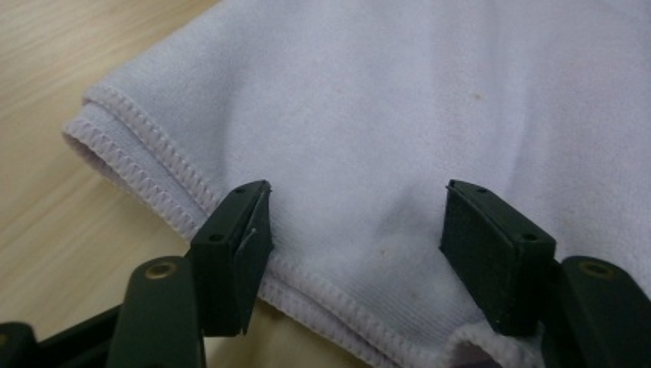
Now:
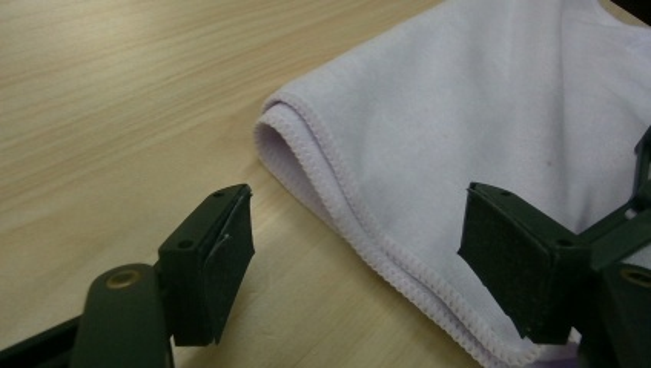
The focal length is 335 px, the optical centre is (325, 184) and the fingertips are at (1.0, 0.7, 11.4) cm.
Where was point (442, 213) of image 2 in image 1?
[328, 124]
